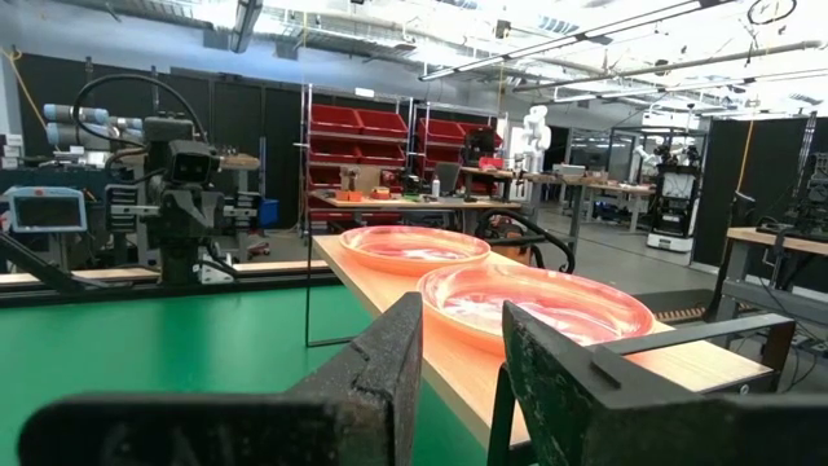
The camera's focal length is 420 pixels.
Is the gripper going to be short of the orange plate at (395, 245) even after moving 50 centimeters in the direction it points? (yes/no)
No.
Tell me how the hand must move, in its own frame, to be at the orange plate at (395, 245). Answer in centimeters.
Left by 3.6 centimeters; down by 12.5 centimeters; forward by 35.4 centimeters.
